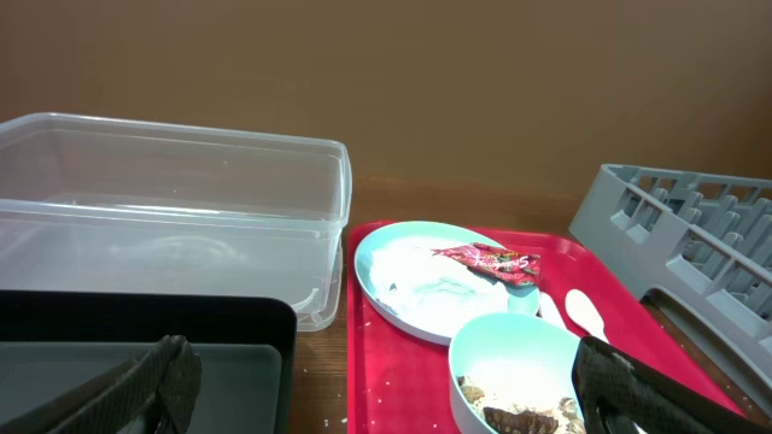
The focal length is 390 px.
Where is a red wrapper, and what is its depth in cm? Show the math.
Pixel: (513, 267)
Edges: (433, 252), (539, 273)
Size in pixels = √((539 − 433)² + (273 − 252)²) = 108 px
Physical size ≈ 11.1 cm
Depth = focal length × physical size / size in pixels = 390 × 11.1 / 108 = 40.1 cm
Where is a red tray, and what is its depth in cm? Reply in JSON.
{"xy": [398, 363], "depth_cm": 30.7}
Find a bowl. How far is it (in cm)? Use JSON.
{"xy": [508, 345], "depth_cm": 31.0}
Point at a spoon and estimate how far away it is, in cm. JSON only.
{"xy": [580, 308], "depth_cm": 38.5}
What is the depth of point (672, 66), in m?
0.596
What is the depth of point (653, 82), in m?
0.605
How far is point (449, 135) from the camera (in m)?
0.611
